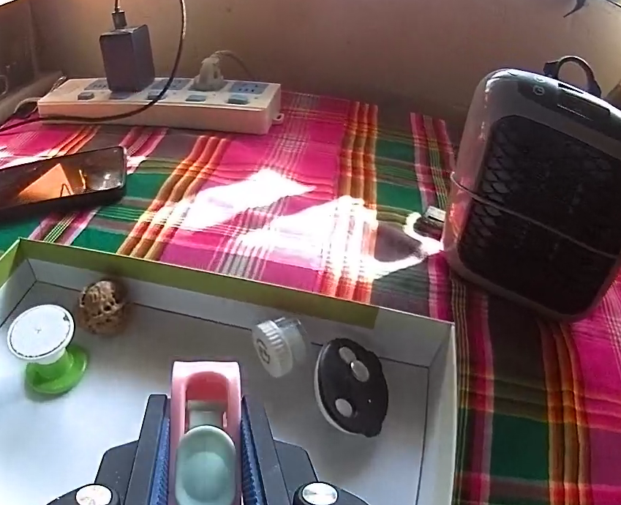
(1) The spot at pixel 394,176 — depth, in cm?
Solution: 36.7
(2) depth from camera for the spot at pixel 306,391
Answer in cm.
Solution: 20.5
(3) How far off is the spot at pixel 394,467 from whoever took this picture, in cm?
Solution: 18.1
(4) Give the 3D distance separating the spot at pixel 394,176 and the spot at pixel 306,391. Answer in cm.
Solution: 21.8
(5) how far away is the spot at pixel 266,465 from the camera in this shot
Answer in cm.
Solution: 8.6
